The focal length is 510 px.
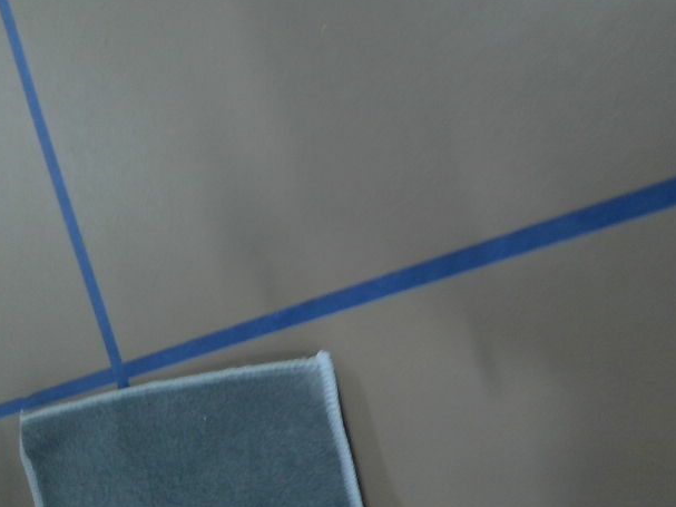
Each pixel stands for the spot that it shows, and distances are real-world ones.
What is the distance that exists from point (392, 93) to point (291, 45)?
59 mm

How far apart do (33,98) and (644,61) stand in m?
0.345

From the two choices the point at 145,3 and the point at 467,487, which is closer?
the point at 467,487

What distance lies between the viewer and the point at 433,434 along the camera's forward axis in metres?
0.232

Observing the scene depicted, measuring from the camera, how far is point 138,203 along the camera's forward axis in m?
0.301

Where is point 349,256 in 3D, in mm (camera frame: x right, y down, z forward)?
(5, 2, 244)

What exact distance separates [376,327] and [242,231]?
0.088 metres

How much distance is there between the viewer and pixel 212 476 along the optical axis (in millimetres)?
287

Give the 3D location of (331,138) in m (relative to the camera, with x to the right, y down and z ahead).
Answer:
(-0.003, -0.054, 0.243)

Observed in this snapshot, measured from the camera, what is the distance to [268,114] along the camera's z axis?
0.844 ft

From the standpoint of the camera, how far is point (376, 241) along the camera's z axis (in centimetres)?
23.7

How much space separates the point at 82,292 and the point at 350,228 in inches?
7.53

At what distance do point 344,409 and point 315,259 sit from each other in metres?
0.075

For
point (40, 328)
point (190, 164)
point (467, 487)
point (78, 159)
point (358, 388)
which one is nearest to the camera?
point (467, 487)

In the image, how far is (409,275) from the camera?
0.232 metres

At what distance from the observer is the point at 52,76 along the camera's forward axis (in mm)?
325

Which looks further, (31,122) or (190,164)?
(31,122)

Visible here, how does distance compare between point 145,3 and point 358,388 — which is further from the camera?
point 145,3

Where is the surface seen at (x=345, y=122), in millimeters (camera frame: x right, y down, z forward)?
(4, -61, 239)

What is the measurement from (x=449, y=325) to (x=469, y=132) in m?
0.084

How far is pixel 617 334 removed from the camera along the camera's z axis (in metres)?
0.196

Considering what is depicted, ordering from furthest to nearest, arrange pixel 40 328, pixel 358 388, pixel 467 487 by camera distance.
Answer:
pixel 40 328 → pixel 358 388 → pixel 467 487

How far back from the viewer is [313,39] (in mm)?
243
